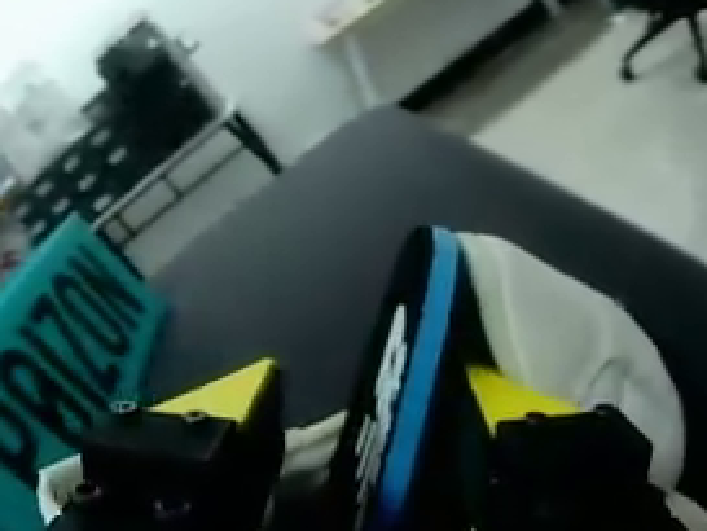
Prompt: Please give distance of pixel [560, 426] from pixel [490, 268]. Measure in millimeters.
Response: Just about 42 millimeters.

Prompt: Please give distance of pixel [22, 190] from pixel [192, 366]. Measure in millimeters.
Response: Just about 2610 millimeters.

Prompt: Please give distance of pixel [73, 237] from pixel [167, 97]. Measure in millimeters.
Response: Just about 2094 millimeters.

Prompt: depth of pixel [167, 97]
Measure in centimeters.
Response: 240.8 centimeters.

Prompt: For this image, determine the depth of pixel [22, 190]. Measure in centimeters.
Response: Around 249.0 centimeters.

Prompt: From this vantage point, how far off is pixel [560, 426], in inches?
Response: 3.2 inches or so.

